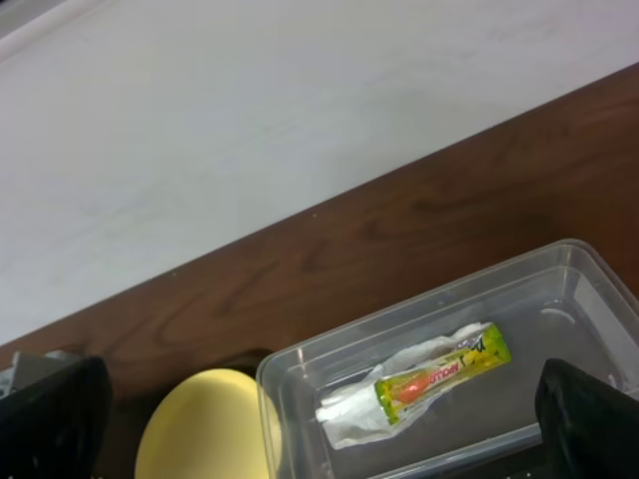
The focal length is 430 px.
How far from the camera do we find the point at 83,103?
1.468 ft

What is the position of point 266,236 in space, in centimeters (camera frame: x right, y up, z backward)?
(-7.8, 0.5, -64.6)

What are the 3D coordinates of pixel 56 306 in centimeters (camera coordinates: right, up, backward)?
(-42.4, -10.8, -69.2)

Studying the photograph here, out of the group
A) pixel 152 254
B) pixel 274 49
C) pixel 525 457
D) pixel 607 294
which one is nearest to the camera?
pixel 607 294

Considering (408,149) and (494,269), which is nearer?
(494,269)

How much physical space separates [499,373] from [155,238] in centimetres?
47.8

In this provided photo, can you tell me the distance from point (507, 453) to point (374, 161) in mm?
378

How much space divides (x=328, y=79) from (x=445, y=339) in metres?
0.311

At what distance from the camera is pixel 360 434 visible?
0.434 m

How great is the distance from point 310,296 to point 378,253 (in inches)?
4.08

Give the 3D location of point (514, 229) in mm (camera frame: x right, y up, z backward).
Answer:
(229, 12, -507)

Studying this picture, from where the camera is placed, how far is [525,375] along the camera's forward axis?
16.37 inches

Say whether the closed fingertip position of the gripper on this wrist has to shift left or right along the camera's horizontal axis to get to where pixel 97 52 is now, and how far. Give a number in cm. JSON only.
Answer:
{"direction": "left", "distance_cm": 21.4}

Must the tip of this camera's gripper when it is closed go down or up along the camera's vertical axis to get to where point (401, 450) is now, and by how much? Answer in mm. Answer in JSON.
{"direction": "down", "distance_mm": 172}

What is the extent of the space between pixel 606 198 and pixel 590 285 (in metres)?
0.160

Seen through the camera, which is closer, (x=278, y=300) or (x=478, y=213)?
(x=478, y=213)

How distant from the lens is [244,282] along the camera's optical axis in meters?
0.615

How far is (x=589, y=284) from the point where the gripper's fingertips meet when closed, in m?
0.373

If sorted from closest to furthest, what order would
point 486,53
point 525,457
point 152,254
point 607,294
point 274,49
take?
point 607,294 → point 525,457 → point 274,49 → point 486,53 → point 152,254

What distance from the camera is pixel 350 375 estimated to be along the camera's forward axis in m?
0.469

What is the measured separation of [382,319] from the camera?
0.432m

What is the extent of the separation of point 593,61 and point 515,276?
0.338m

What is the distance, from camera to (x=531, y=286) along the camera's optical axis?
42.2cm

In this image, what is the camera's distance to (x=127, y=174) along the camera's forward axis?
528 millimetres

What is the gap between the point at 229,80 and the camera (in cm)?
46.1

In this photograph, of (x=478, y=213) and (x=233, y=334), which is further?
(x=233, y=334)

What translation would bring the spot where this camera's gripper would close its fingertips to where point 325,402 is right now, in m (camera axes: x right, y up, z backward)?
(0.007, -0.136, -0.355)
